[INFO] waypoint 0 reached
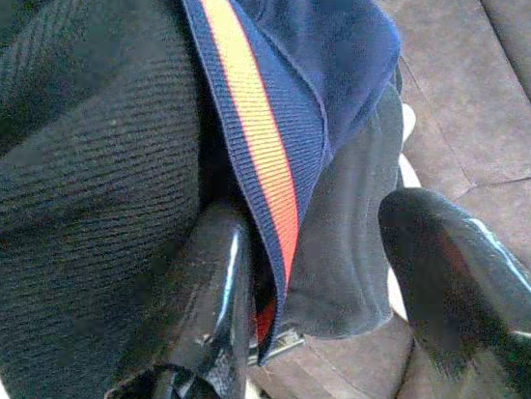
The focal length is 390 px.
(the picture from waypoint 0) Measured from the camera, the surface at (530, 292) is 60mm away.
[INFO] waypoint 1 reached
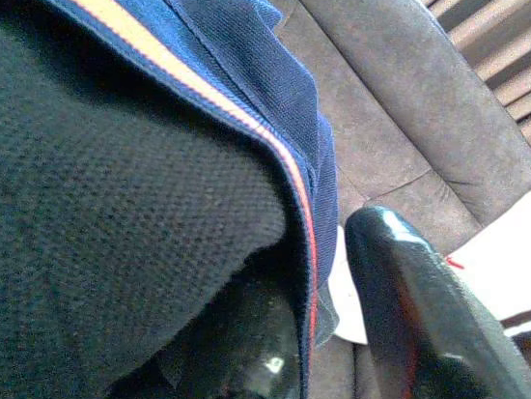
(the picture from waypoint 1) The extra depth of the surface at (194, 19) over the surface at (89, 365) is 69mm.
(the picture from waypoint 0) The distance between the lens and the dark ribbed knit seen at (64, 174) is 71mm.
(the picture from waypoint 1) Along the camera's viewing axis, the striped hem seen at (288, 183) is 65mm out.
